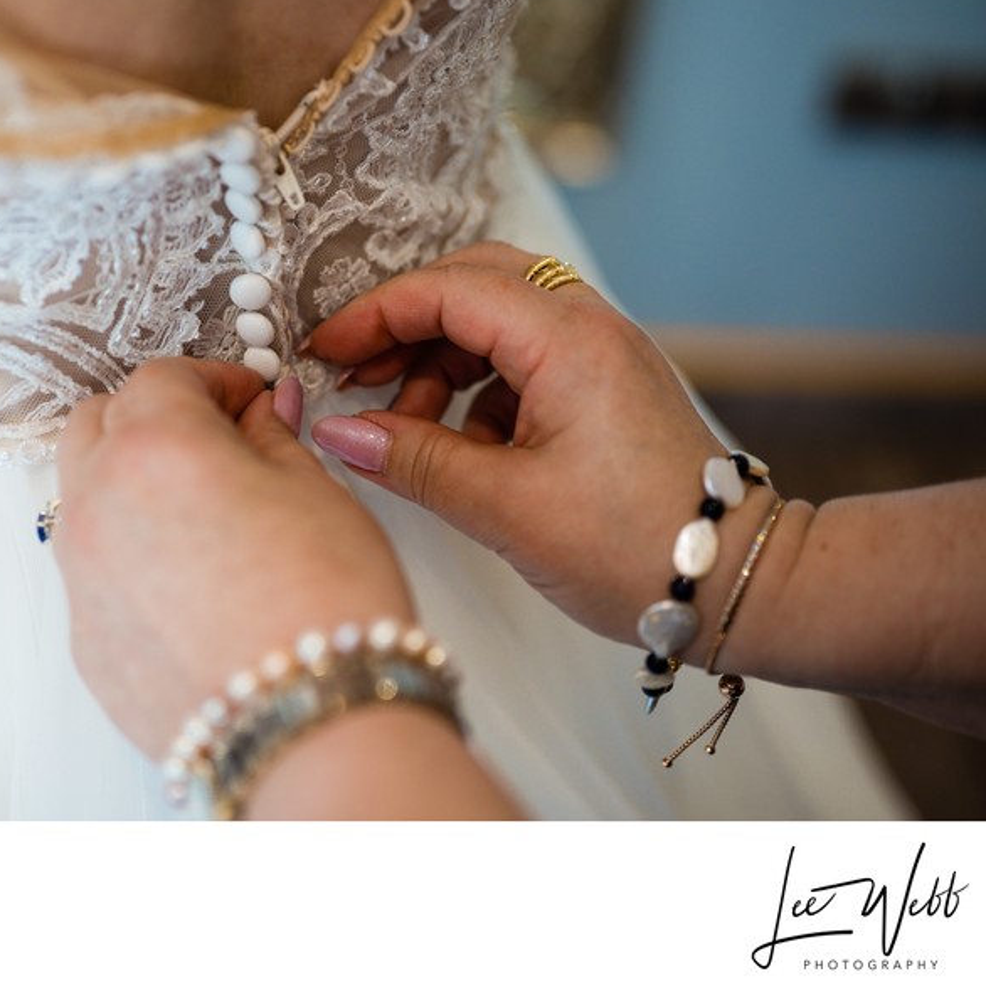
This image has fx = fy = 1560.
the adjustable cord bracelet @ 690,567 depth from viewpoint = 41cm
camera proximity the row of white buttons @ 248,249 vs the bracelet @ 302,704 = The bracelet
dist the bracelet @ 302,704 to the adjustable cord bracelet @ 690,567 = 13cm
